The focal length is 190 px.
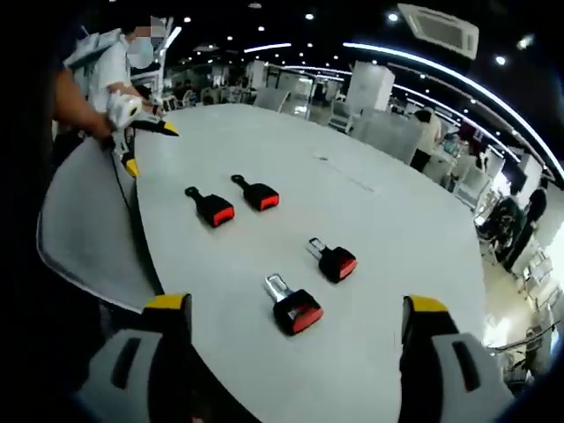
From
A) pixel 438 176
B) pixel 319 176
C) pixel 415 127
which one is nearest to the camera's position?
pixel 319 176

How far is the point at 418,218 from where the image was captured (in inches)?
18.31

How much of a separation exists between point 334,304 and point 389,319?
9.7 centimetres

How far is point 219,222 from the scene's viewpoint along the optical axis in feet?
1.05

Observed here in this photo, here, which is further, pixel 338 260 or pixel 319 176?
pixel 319 176

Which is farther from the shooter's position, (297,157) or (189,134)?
(189,134)

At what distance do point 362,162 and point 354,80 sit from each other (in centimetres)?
517.9

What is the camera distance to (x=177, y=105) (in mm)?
3898

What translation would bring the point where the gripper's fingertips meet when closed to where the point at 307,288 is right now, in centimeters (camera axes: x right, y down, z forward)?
(2.3, 4.3, 13.1)

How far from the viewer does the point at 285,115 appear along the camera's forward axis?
53.30 inches

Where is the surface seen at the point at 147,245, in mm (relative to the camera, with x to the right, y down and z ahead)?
(-245, 50, 255)

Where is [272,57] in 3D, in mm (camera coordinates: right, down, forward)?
(-598, -6092, 5195)

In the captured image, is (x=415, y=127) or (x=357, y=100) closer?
(x=415, y=127)

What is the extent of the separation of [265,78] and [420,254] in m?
6.74

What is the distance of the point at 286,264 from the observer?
0.935 feet

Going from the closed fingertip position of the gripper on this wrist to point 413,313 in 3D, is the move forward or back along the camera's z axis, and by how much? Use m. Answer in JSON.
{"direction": "back", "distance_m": 0.068}

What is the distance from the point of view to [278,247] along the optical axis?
0.31m

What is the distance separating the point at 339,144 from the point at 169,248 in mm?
911

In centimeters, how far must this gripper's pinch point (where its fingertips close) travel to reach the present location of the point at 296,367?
12.1

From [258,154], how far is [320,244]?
0.41 m

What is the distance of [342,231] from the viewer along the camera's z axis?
0.37 m

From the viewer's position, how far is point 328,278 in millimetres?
275

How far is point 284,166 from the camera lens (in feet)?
1.84

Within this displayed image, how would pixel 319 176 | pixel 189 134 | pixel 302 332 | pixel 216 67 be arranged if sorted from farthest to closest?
pixel 216 67 → pixel 189 134 → pixel 319 176 → pixel 302 332

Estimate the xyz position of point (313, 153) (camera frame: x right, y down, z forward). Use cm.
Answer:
(9.8, -24.8, 70.1)

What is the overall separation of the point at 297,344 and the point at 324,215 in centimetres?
27.0

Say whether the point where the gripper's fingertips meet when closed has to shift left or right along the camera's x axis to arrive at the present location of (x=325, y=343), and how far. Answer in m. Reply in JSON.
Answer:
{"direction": "right", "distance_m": 0.043}
